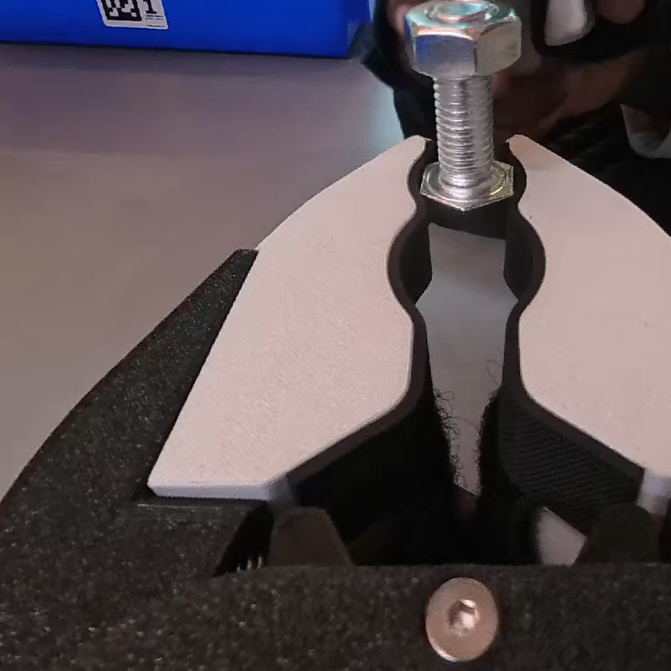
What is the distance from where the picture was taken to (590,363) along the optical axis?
74 millimetres

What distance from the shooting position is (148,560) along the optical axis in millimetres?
69

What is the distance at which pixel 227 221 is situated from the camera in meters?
0.278

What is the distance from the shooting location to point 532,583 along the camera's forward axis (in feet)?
0.184

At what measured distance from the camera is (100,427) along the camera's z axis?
3.19 inches

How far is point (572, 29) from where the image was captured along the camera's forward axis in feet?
0.469

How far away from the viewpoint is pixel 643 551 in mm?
59

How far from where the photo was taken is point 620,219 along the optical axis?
92mm

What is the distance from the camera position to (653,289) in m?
0.081
